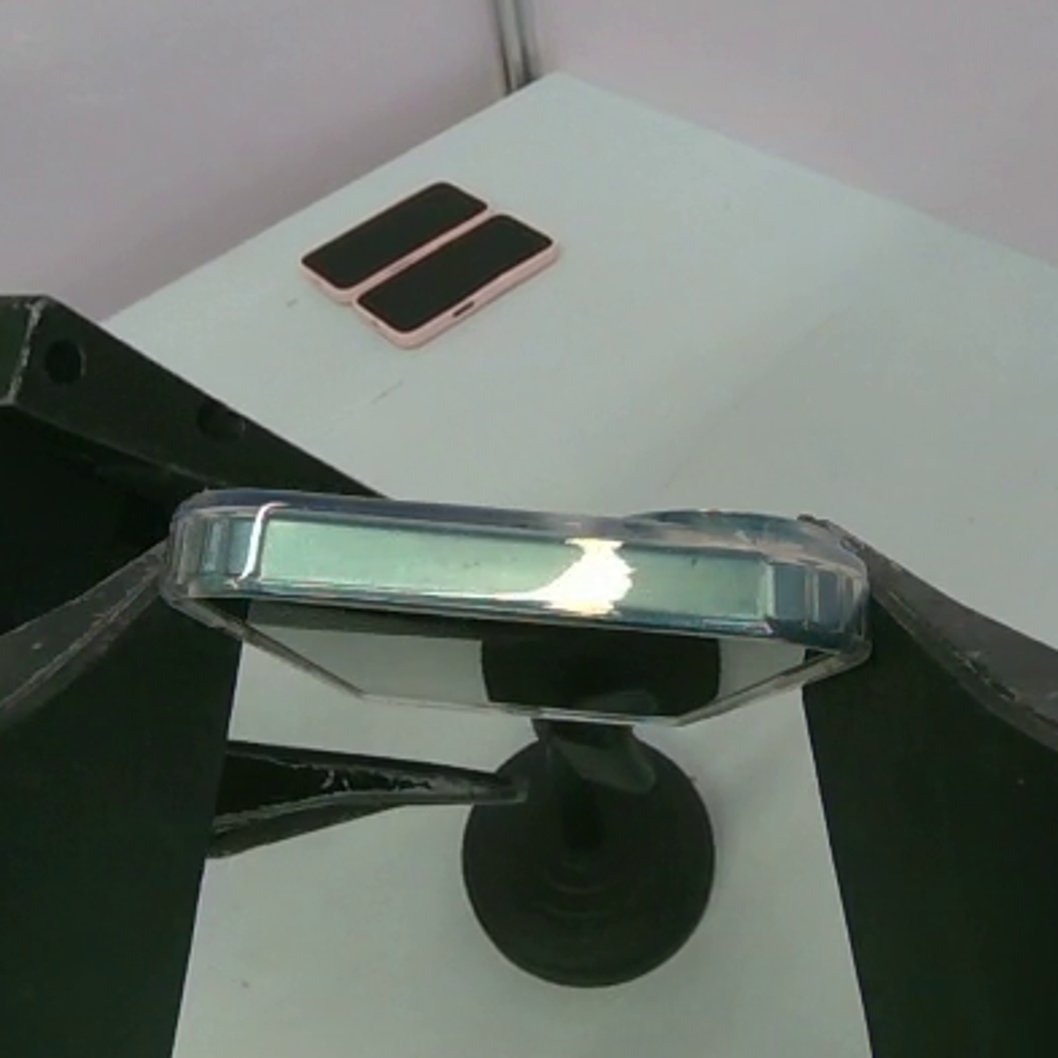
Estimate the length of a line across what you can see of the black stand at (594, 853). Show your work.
True size ≈ 11.1 cm
Opposite edges: (514, 963), (665, 757)
Apparent size = √((665 − 514)² + (963 − 757)²) = 255 px
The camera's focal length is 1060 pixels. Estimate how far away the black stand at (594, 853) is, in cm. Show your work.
Distance = focal length × true size / apparent size = 1060 × 11.1 / 255 = 46.1 cm
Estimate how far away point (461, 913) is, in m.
0.462
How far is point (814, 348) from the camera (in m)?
0.693
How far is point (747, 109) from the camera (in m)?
0.854
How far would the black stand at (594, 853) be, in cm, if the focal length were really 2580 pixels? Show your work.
Distance = focal length × true size / apparent size = 2580 × 11.1 / 255 = 112.3 cm
